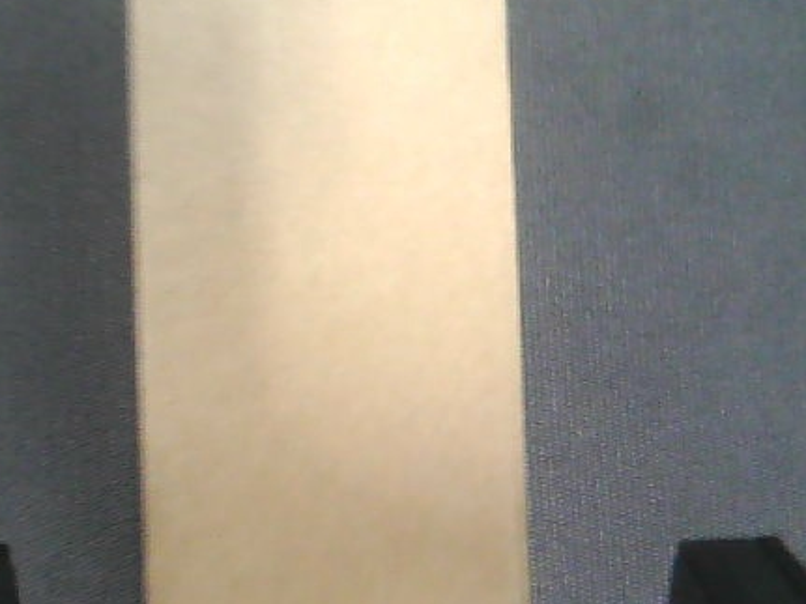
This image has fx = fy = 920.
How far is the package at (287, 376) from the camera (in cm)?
12.3
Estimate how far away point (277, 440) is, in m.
0.119
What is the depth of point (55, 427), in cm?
26.8
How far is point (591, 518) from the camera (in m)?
0.277
